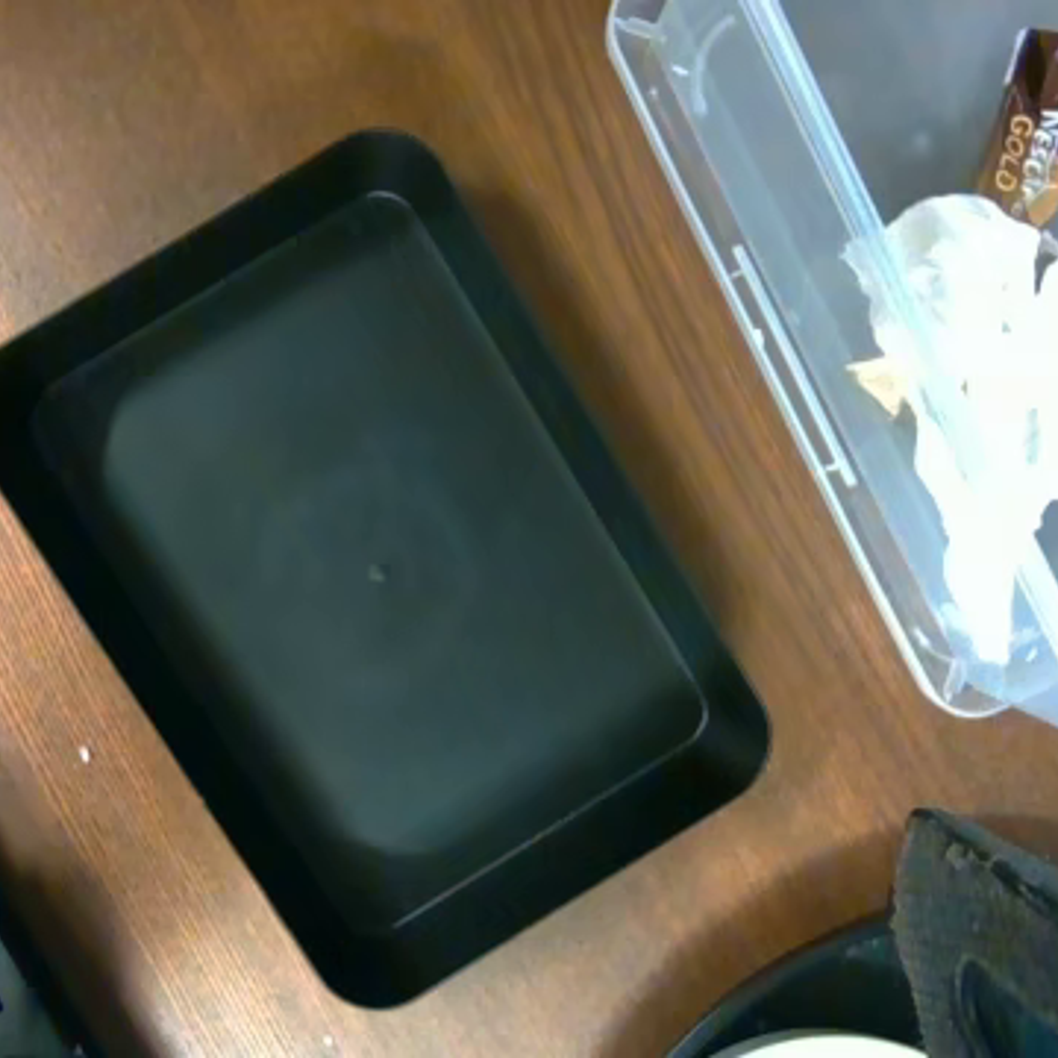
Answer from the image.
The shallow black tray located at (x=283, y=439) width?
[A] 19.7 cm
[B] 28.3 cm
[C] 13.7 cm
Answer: A
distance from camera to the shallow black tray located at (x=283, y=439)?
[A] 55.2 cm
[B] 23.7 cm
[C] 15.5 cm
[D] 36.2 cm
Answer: D
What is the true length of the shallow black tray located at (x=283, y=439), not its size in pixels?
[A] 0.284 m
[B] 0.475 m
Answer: A
